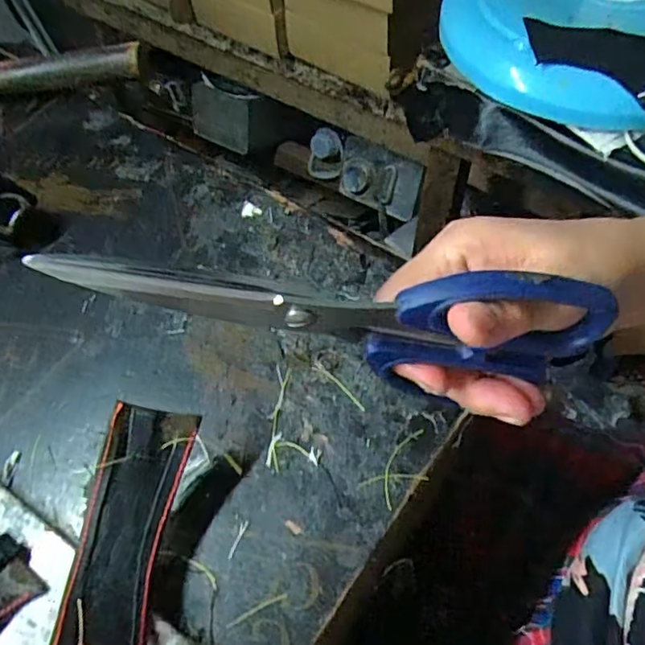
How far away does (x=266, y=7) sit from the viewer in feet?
2.999

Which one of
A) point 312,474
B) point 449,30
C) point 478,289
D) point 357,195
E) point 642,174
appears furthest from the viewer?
point 357,195

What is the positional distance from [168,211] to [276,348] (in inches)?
5.12

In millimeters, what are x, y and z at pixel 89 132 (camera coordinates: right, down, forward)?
(-174, -142, 439)

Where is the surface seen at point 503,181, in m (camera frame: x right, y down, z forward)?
(0.199, -0.155, 0.646)

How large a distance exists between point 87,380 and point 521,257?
0.229 metres

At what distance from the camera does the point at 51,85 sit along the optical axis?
0.455m

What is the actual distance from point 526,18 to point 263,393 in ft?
1.477

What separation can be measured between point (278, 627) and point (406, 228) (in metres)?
0.750

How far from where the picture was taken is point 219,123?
120.9cm

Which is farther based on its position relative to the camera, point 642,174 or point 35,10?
point 35,10

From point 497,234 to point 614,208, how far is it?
38.6cm

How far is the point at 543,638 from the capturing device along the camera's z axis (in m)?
0.311

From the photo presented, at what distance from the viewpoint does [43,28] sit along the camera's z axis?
1.809 metres

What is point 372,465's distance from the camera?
0.903ft

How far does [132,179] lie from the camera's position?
40.6 centimetres

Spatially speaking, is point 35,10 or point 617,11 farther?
point 35,10

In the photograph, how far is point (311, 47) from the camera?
926mm

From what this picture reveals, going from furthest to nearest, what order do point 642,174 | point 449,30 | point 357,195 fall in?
1. point 357,195
2. point 449,30
3. point 642,174

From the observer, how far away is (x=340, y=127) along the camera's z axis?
3.331 feet

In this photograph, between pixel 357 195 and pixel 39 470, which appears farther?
pixel 357 195

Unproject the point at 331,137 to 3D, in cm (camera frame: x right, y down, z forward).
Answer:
(1.8, -35.5, 112.5)

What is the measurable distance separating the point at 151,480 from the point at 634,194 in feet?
1.593
